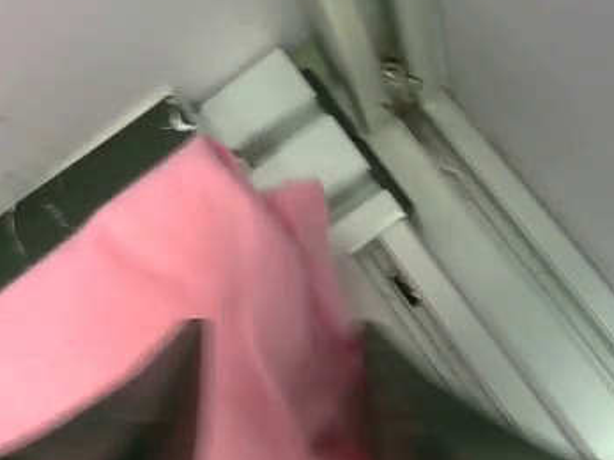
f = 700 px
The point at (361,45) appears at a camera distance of 0.184 meters.
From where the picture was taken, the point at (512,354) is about 0.194 meters away.
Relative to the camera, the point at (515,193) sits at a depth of 0.207 meters.
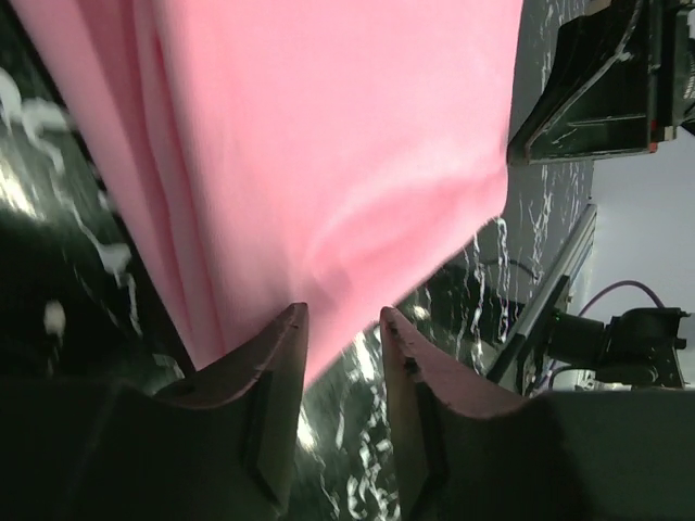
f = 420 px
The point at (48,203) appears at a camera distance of 0.103 meters.
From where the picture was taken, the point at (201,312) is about 0.133 meters away.
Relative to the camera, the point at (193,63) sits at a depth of 0.108 meters.
